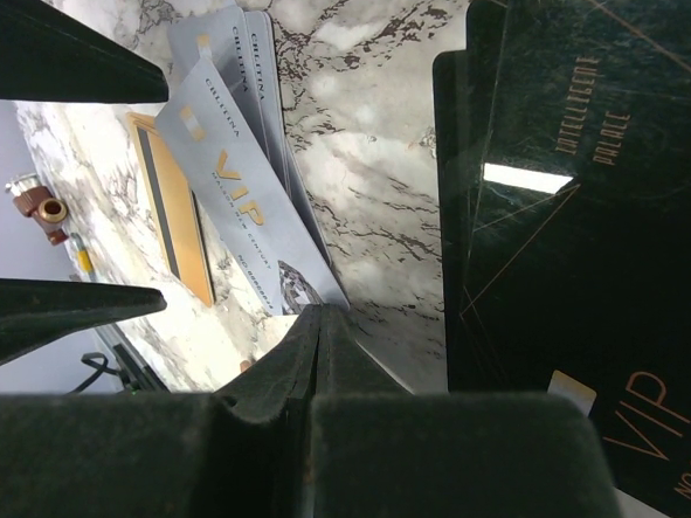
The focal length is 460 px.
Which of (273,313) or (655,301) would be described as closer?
(655,301)

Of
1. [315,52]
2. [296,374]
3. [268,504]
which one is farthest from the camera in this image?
[315,52]

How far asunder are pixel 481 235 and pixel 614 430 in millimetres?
44

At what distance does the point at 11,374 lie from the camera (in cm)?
67.7

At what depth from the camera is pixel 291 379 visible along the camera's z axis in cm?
8.6

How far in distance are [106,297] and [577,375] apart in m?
0.114

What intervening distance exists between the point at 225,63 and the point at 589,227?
4.54 inches

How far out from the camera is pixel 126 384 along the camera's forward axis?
0.533m

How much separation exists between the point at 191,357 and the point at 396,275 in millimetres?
241

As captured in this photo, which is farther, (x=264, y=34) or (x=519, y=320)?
(x=264, y=34)

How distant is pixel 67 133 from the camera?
358mm

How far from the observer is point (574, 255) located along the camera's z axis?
0.079m

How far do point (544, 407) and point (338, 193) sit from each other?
0.100m

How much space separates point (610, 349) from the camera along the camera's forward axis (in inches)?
3.16

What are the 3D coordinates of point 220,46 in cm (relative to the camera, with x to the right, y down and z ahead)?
(-3.8, -6.5, 13.9)

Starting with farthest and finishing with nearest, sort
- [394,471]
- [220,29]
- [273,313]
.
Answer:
[273,313] → [220,29] → [394,471]

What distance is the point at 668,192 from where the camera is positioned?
65 millimetres

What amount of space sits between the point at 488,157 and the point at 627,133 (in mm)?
24

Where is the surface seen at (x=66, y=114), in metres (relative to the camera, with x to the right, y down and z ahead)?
(-0.208, -0.108, 0.337)

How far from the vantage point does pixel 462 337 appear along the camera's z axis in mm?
108

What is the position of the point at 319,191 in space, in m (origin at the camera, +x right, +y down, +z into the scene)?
(-0.007, -0.020, 0.134)

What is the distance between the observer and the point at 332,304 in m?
0.145

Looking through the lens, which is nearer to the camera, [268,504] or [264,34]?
[268,504]
